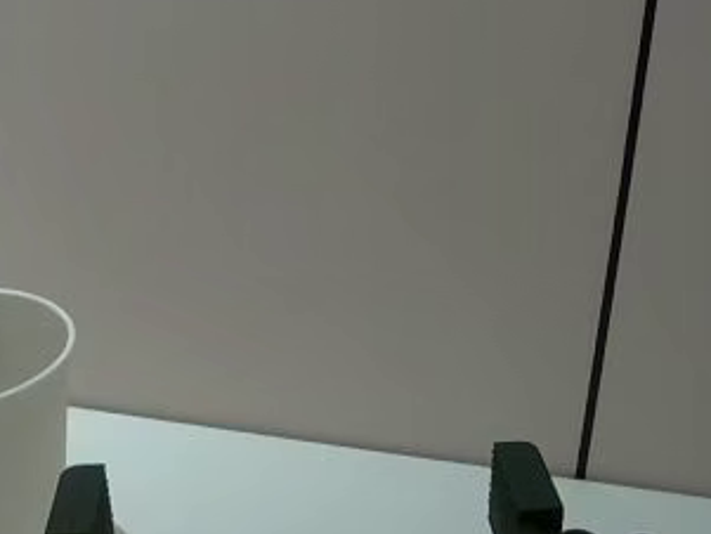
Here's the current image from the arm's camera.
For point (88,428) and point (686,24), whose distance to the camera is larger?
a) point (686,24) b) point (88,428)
b)

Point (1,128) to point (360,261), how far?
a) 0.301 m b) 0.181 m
b)

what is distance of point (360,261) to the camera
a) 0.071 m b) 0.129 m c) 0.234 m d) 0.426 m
d)

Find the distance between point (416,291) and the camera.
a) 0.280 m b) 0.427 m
b)

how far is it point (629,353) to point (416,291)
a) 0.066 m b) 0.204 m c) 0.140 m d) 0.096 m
d)

